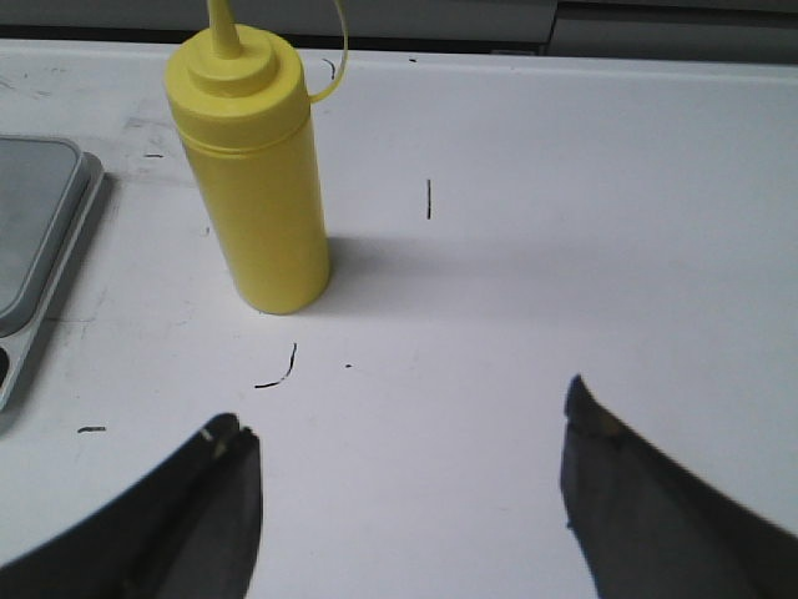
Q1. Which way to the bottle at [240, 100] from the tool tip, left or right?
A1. I'm going with left.

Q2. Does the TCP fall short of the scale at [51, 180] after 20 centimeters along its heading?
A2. yes

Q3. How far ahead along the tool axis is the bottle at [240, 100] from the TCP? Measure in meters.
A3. 0.172 meters ahead.

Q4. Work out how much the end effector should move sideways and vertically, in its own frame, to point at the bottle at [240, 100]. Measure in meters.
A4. It's 0.070 meters left and 0.052 meters up in the gripper's frame.

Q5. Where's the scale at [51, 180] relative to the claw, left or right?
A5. That's left.

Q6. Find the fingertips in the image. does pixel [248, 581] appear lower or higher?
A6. In the image, pixel [248, 581] appears lower than the fingertips.

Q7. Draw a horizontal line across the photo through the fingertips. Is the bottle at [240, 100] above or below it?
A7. The bottle at [240, 100] appears above the fingertips in the photo.

